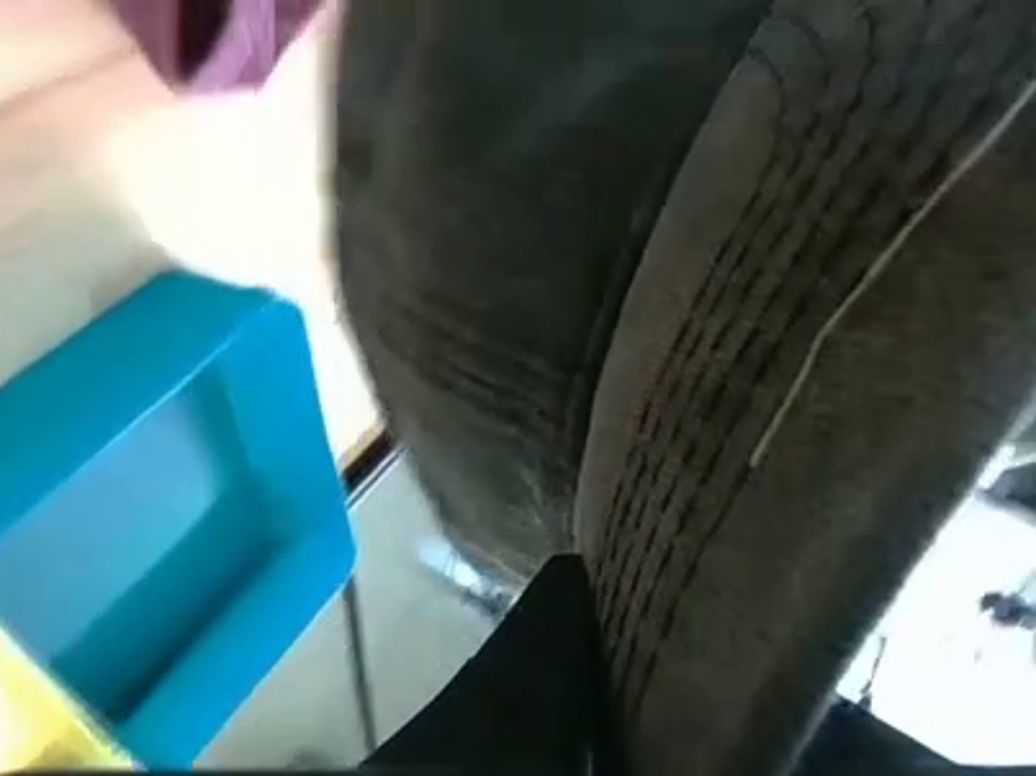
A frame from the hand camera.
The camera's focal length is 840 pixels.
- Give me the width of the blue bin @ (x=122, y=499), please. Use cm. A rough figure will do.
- about 21 centimetres
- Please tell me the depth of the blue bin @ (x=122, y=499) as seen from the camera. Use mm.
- about 445 millimetres
